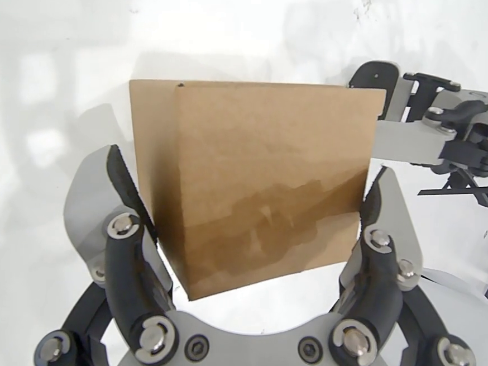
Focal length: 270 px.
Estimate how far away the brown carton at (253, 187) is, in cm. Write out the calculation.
Real size ≈ 8.4 cm
Opposite edges: (251, 283), (257, 83)
Apparent size = √((257 − 251)² + (283 − 83)²) = 200 px
Distance from the camera = focal length × real size ÷ apparent size = 270 × 8.4 ÷ 200 = 11.3 cm
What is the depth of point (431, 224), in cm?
235.1
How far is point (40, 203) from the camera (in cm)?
13.3
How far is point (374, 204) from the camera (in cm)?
9.9
